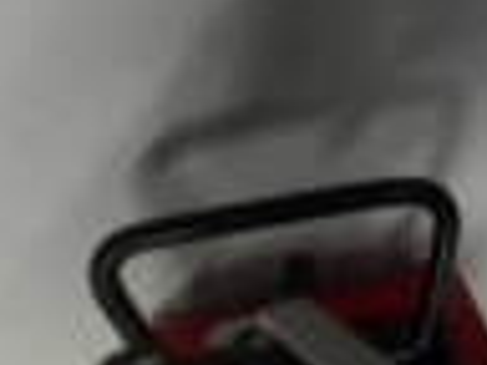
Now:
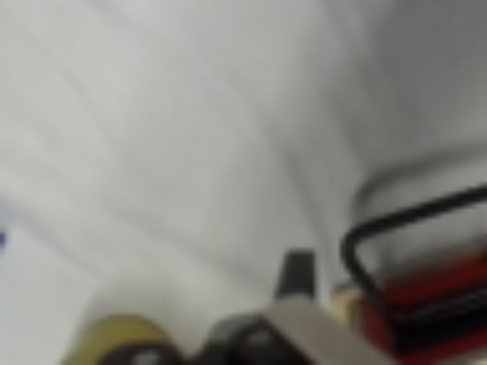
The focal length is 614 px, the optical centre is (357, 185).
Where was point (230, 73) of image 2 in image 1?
[10, 138]
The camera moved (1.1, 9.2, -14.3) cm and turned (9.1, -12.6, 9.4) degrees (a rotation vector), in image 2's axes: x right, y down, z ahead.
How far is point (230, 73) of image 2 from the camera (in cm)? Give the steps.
In image 1: (10, 138)
Lens distortion: small
Without the rotation = (10, 138) rotated by (-9.1, 12.6, -9.4) degrees = (174, 278)
Parallax in y = 278 - 73 = 205 px
Pixels from centre = 278 - 185 = 93 px
Depth = (focal length · move down - pixels from centre · move ahead) / parallax = (614 · 9.2 - 93 · (-14.3)) / 205 = (5648.8 - (-1329.9)) / 205 = 6978.7 / 205 = 34.0 cm
